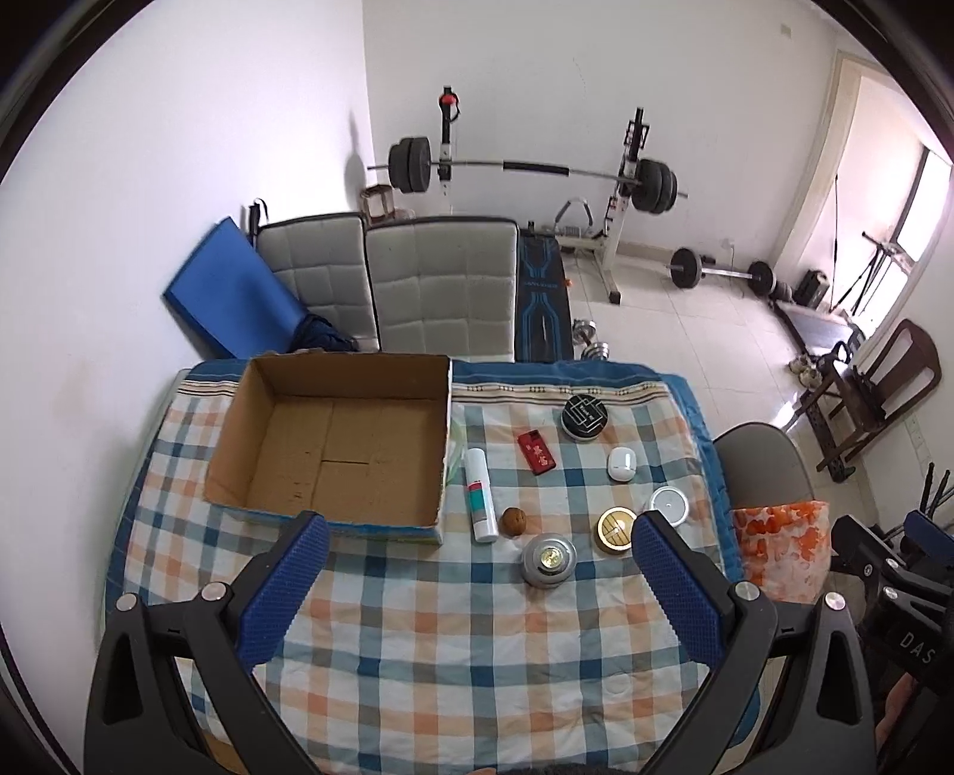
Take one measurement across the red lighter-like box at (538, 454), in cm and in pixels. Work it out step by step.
Real size ≈ 7.5 cm
Edges: (527, 432), (546, 471)
Apparent size = √((546 - 527)² + (471 - 432)²) = 43 px
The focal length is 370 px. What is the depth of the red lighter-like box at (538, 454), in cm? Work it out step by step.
Depth = focal length × real size / apparent size = 370 × 7.5 / 43 = 64.5 cm
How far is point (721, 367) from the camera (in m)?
1.711
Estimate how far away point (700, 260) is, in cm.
185.6
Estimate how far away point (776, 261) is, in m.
1.913
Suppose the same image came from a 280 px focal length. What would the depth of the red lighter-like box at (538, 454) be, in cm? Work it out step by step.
Depth = focal length × real size / apparent size = 280 × 7.5 / 43 = 48.8 cm
